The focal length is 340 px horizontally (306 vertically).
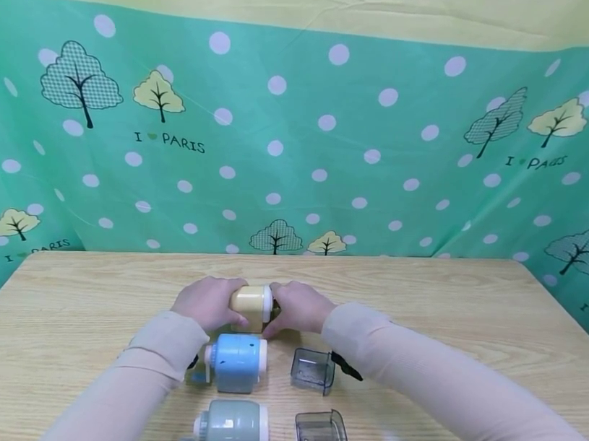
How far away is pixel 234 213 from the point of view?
1.974ft

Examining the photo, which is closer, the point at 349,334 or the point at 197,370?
the point at 349,334

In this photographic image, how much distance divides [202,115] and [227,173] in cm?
10.8

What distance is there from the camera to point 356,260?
2.290 ft

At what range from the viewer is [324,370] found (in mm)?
493

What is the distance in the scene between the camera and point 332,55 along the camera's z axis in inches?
17.76

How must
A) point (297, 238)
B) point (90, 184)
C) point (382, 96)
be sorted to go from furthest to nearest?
point (297, 238), point (90, 184), point (382, 96)

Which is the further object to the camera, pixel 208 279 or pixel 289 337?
pixel 289 337

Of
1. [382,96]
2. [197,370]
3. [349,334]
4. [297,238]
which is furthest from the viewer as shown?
[297,238]

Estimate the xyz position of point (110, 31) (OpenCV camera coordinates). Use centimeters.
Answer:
(-23.7, -27.1, 41.2)

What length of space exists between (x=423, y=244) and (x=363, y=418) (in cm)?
38.3

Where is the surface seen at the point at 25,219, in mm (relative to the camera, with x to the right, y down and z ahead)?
(-501, -1, 578)

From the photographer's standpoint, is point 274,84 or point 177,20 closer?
point 177,20

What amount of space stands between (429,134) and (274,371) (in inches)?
17.72

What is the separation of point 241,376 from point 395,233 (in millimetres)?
407

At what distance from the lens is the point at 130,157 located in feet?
1.719

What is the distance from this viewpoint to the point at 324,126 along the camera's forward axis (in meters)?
0.514

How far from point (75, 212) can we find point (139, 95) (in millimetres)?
283

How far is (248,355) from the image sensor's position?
1.363 feet

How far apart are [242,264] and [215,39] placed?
42.4 centimetres

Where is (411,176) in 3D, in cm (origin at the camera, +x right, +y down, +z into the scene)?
(19.4, -8.1, 58.5)

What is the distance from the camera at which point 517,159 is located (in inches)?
23.64

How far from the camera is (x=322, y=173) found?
1.866 feet
